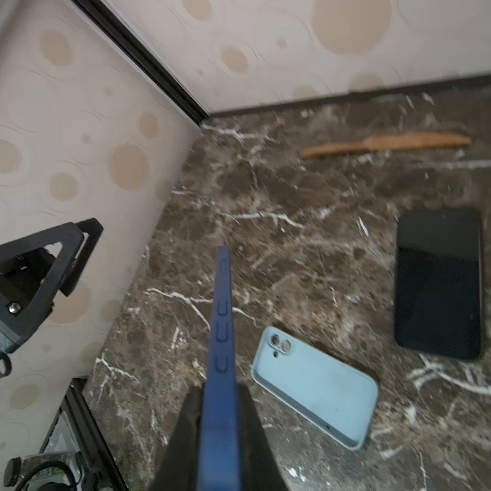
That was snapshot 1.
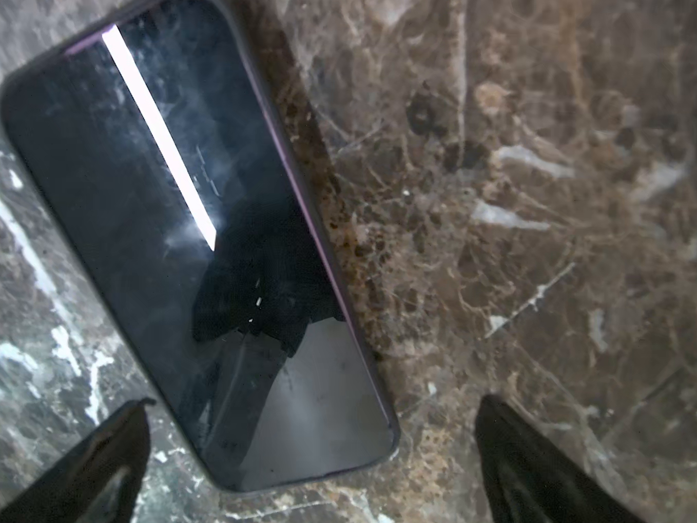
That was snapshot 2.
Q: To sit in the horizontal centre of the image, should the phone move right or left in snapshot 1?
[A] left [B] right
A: A
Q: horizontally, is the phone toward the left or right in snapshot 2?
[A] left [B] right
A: A
